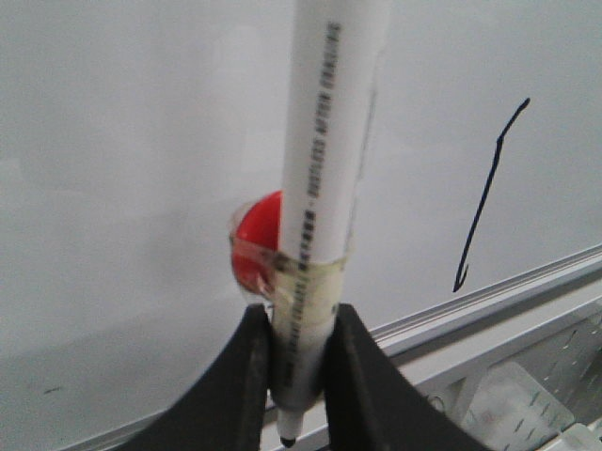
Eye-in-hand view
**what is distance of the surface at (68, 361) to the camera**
~0.143 m

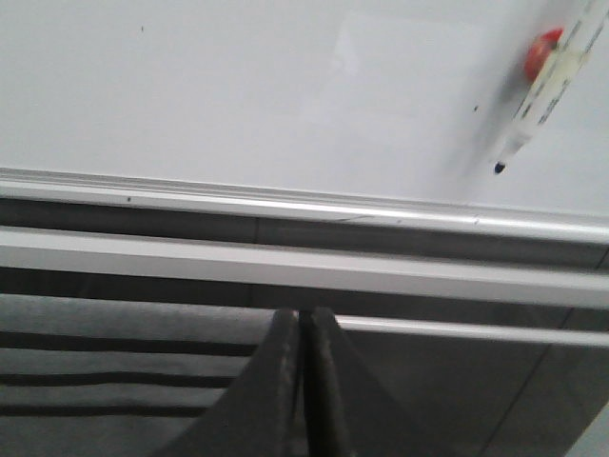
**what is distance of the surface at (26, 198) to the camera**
~0.290 m

